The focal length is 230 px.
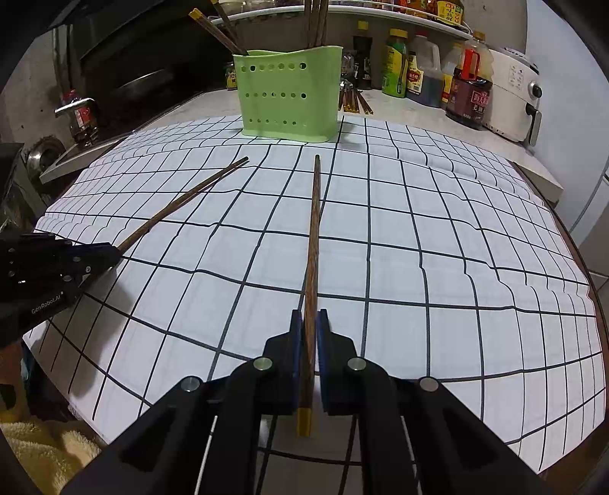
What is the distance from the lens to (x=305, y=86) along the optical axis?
228mm

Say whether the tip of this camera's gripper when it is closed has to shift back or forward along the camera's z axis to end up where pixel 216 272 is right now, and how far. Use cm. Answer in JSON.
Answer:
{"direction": "forward", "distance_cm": 2.4}

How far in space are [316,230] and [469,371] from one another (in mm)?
146

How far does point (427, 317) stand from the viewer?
129mm

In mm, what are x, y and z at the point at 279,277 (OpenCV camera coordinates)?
(-18, 11, 151)

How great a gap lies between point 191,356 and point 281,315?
0.060 metres

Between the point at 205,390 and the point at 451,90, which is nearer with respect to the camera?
the point at 205,390

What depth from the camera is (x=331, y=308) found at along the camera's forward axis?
0.137 metres

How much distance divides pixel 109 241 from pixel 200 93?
33.04 inches

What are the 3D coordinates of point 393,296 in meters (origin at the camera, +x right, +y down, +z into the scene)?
(0.054, 0.023, 0.140)

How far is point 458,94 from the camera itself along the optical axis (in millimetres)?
391

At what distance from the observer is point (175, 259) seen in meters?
0.161

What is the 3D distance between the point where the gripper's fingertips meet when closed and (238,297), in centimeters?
4.8

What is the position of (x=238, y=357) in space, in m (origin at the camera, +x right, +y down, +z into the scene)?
(-0.038, 0.054, 0.118)

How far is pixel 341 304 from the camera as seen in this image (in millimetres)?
138

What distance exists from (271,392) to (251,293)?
0.084 metres

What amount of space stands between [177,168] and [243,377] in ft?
0.947

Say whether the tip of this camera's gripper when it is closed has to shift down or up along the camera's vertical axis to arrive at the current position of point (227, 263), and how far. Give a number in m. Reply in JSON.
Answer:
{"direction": "up", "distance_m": 0.034}

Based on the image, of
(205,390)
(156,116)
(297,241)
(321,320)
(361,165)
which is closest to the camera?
(205,390)

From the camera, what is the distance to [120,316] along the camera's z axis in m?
0.128

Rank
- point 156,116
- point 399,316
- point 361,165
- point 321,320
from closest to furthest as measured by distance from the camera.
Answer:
point 321,320
point 399,316
point 361,165
point 156,116

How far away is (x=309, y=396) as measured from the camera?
0.099 meters

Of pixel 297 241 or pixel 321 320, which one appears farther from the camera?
pixel 297 241

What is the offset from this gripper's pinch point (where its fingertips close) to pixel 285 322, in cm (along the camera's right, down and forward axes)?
(-1.4, -0.1, 0.3)

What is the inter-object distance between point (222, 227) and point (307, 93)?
0.198 meters

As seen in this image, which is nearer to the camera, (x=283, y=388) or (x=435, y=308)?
(x=283, y=388)

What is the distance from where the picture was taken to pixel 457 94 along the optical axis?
394 millimetres
